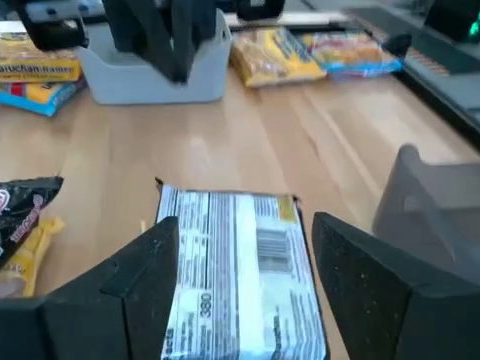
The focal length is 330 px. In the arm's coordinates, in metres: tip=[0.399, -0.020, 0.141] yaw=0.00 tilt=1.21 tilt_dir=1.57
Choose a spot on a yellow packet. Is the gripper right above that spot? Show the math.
Yellow packet: pixel (5, 60)
Where the gripper would land: (229, 343)
Error right in the image ≈ -0.251 m
Error up in the image ≈ 0.312 m
Image right, in the arm's axes = (cos(yaw), sin(yaw)) = (cos(0.00), sin(0.00)) = (1.000, 0.000)
Image up, in the arm's axes = (-sin(yaw), cos(yaw)) = (0.000, 1.000)
Move = error right × image right + error up × image up = -0.251 × (1.000, 0.000) + 0.312 × (0.000, 1.000) = (-0.251, 0.312) m
Goal = tip + move = (0.399, -0.020) + (-0.251, 0.312) = (0.148, 0.292) m
Length of the move = √((-0.251)² + 0.312²) = 0.400 m
Lined up (within 0.02 m)? 0.400 ≥ 0.02, so no
